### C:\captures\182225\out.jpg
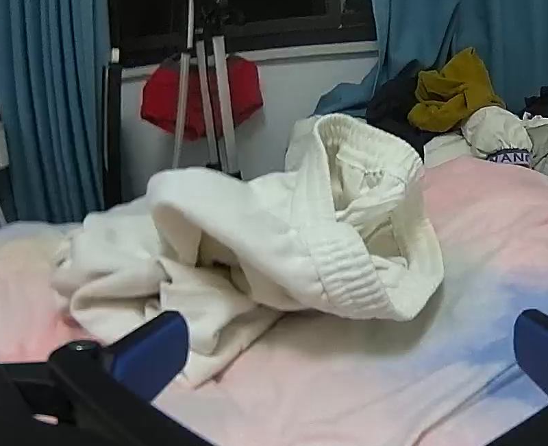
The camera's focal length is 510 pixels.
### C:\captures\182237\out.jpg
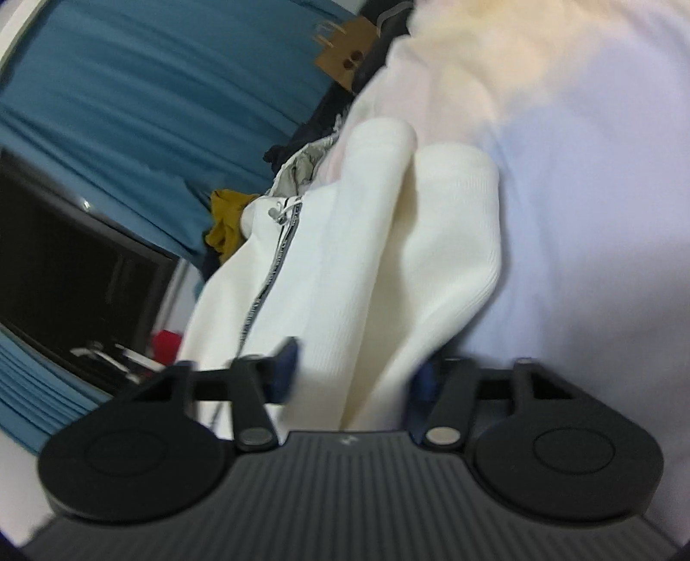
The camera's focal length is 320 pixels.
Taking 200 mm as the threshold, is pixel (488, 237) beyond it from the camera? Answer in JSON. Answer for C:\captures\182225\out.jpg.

{"estimate": true}

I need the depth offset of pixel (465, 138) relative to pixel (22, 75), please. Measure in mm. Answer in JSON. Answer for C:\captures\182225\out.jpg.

{"estimate_mm": -671}

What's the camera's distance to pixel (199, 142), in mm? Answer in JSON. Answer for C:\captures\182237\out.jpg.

{"estimate_mm": 1164}

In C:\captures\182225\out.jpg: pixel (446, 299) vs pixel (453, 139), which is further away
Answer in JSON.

{"estimate": "pixel (453, 139)"}

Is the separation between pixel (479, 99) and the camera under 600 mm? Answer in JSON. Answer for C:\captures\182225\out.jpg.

{"estimate": false}

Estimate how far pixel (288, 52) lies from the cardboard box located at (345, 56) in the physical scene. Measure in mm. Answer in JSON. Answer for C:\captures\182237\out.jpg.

{"estimate_mm": 371}

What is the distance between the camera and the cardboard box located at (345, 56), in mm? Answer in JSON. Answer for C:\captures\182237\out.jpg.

{"estimate_mm": 1043}

